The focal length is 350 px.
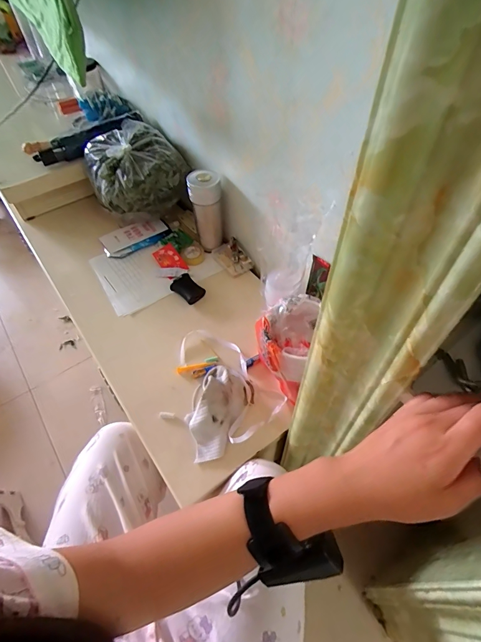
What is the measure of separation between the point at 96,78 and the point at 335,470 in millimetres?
1338

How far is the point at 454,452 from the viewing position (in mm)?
245

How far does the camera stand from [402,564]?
70.8 centimetres

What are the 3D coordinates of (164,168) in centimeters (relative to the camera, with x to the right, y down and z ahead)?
(-17.3, -34.6, 80.1)

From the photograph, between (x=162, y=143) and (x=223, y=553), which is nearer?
(x=223, y=553)

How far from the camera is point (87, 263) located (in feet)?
2.87

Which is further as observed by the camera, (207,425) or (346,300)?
(207,425)

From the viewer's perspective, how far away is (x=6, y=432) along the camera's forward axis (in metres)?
0.94

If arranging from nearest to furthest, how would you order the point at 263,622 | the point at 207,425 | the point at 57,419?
the point at 263,622 → the point at 207,425 → the point at 57,419

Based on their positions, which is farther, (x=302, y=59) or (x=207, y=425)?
(x=207, y=425)

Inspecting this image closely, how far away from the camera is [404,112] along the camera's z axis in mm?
174

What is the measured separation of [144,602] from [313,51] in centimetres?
62.3

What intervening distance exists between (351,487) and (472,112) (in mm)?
246

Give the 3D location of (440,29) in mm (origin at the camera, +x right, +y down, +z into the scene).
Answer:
(83, -121, 146)

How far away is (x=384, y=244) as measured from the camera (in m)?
0.23

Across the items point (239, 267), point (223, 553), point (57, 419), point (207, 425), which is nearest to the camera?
point (223, 553)

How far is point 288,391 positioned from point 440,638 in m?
0.39

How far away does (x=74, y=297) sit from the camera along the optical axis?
2.685ft

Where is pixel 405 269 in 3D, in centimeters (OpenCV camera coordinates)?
(11.1, -3.5, 23.7)

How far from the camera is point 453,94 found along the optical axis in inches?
6.36

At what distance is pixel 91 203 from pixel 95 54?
0.37 m

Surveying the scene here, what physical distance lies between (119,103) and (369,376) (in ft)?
3.31

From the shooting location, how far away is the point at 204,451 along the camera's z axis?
0.58m
